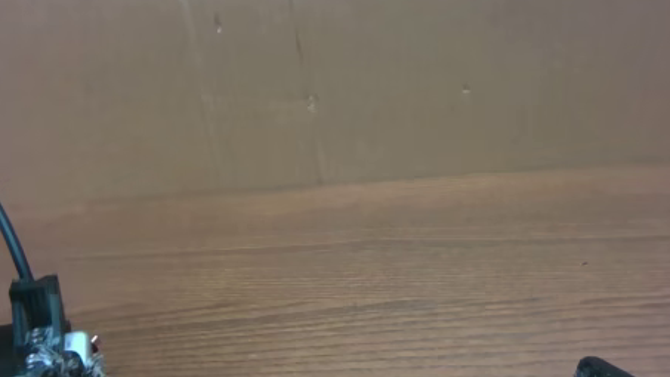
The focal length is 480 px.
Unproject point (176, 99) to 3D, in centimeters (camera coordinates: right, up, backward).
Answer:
(-21.3, 11.9, -65.2)

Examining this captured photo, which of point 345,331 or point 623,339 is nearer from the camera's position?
point 623,339

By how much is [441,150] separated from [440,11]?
0.165 metres

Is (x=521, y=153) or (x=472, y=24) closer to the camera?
(x=472, y=24)

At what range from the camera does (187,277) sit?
494 mm

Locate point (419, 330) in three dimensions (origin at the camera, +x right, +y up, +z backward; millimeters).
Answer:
(65, -110, -366)

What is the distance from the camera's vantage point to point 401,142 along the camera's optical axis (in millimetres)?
617

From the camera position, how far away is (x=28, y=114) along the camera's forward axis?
704 mm

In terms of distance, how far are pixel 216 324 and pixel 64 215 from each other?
0.434 meters

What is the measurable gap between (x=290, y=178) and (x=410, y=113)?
186 millimetres

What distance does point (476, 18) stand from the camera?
545mm

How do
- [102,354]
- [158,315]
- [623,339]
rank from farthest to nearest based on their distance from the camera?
[158,315] → [102,354] → [623,339]

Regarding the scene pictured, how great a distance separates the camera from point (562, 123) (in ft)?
1.873

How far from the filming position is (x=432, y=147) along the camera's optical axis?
0.612 meters

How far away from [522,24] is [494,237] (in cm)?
24.7

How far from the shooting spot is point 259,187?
680 mm

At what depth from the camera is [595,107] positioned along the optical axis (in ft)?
1.828

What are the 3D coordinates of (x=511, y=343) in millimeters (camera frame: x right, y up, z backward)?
(126, -111, -338)

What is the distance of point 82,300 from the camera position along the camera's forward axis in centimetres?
48.5

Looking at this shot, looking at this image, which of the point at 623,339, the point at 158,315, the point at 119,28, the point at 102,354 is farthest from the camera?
the point at 119,28

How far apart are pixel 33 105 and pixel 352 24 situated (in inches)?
18.90

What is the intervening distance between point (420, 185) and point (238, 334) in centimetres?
31.1

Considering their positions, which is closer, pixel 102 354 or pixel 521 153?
pixel 102 354
